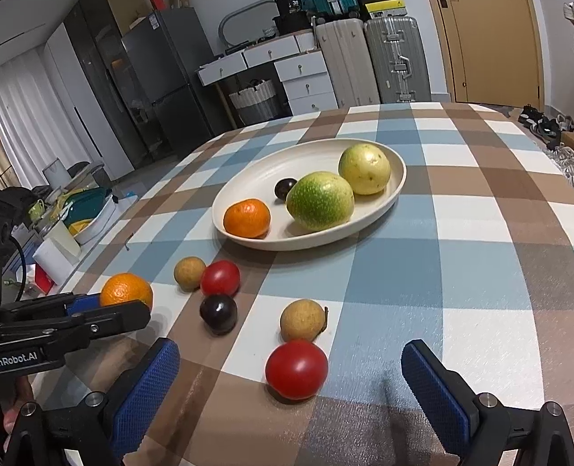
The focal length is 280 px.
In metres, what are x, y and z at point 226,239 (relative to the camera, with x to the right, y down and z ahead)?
(-0.075, 0.007, 0.334)

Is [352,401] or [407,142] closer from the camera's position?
[352,401]

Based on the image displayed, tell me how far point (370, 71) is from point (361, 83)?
0.135 meters

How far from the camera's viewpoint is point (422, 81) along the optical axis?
1683mm

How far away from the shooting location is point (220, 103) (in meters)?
2.843

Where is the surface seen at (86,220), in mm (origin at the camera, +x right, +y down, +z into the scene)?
(-781, -74, 863)

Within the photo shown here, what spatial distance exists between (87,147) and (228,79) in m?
2.618

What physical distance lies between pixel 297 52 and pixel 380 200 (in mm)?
2200

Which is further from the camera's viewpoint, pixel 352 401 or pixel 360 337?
pixel 360 337

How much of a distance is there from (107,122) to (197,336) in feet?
14.888

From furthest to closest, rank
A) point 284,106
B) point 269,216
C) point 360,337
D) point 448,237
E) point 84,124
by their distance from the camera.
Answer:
point 84,124, point 284,106, point 269,216, point 448,237, point 360,337

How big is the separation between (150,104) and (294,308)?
11.579ft

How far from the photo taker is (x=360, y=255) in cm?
24.3

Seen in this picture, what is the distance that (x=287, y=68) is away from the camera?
203.4 cm

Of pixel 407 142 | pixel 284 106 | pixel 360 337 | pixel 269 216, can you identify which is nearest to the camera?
pixel 360 337

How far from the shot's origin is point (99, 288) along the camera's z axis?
0.355 metres

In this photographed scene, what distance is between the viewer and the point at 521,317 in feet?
0.463

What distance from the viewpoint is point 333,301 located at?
0.701 feet

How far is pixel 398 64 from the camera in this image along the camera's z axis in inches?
65.35

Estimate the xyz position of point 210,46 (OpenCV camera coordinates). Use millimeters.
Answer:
(-912, -2307, 2668)

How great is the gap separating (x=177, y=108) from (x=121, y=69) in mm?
1265

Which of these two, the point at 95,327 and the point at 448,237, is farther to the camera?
the point at 448,237

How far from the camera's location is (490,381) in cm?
11.9
